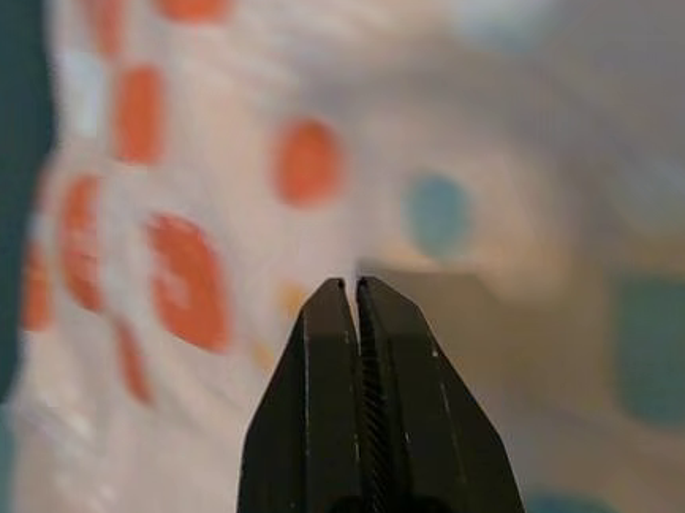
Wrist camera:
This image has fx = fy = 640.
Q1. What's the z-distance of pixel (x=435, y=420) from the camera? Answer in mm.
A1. Its depth is about 76 mm.

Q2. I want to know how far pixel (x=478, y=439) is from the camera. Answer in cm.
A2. Pixel (x=478, y=439) sits about 7.6 cm away.

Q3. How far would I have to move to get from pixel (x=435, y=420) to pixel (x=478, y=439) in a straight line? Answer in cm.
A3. roughly 0.5 cm

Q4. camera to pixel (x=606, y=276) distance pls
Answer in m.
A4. About 0.102 m from the camera.

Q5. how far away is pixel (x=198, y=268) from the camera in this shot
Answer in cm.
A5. That's 15.3 cm.

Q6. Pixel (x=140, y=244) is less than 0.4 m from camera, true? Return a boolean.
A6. True

